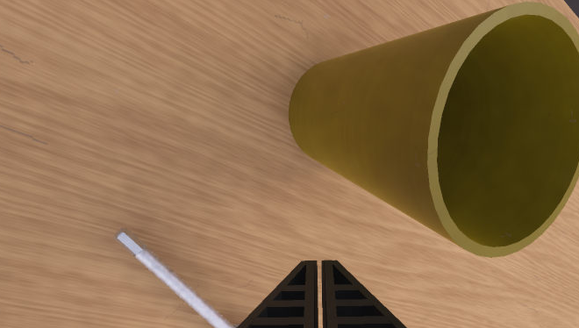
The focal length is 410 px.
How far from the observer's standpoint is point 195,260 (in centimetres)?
17.1

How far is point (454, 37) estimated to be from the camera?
0.096 meters

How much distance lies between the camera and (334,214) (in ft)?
0.650

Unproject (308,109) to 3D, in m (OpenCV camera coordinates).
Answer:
(0.007, -0.021, 0.157)

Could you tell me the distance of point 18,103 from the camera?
0.135 meters

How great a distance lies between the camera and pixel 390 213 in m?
0.214

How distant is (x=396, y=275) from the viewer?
224mm

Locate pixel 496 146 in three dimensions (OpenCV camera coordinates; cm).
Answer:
(7.4, -0.6, 14.2)

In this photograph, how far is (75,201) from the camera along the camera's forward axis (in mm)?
148

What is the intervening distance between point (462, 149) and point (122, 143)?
126mm

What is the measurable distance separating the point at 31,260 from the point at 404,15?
186 millimetres

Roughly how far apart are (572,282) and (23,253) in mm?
362

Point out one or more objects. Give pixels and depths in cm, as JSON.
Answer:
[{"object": "screwdriver", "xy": [173, 281], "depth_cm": 15.8}, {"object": "cup", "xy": [485, 128], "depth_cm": 14.6}]

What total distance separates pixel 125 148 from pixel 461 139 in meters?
0.125

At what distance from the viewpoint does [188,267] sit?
0.558 ft
